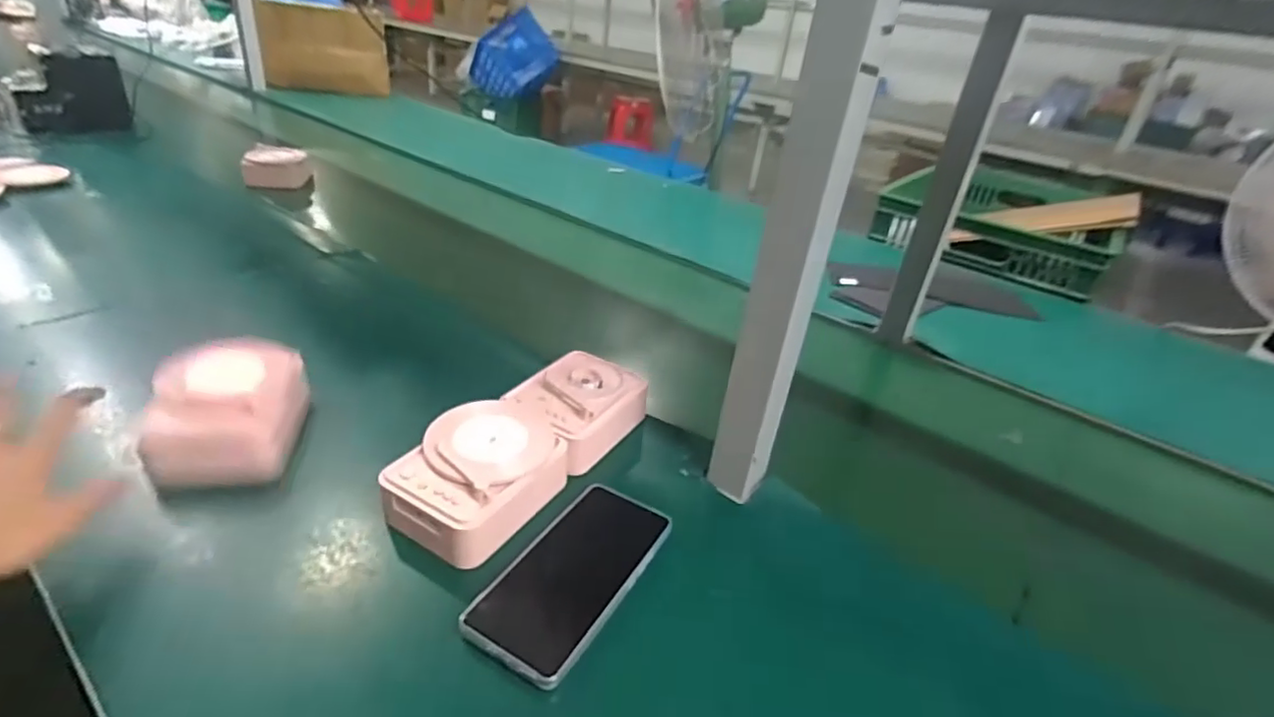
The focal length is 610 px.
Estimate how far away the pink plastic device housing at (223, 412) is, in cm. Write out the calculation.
Edges: (142, 412), (308, 412)
Physical size ≈ 14.5 cm
Apparent size = 308 − 142 = 166 px
Distance = focal length × physical size / apparent size = 610 × 14.5 / 166 = 53.3 cm
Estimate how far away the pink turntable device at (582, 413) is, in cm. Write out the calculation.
Edges: (567, 461), (647, 387)
Physical size ≈ 10.4 cm
Apparent size = √((647 − 567)² + (461 − 387)²) = 109 px
Distance = focal length × physical size / apparent size = 610 × 10.4 / 109 = 58.2 cm
